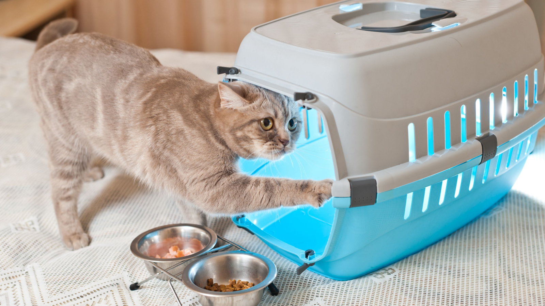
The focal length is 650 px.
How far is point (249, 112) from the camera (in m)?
0.811
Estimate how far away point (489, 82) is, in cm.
83.6
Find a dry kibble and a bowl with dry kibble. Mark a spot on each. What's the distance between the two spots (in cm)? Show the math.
Dry kibble: pixel (229, 287), depth ≈ 79.1 cm
Bowl with dry kibble: pixel (229, 277), depth ≈ 83.1 cm
Gap across the image ≈ 0.4 cm
Depth gap = 83.1 - 79.1 = 4.0 cm
Straight-line distance = √(gap across the image² + depth gap²) = √(0.4² + 4.0²) = 4.0 cm
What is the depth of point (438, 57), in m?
0.786
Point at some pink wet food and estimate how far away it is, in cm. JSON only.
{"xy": [175, 248], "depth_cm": 88.5}
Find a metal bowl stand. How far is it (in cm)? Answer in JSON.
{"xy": [176, 265], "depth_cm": 83.7}
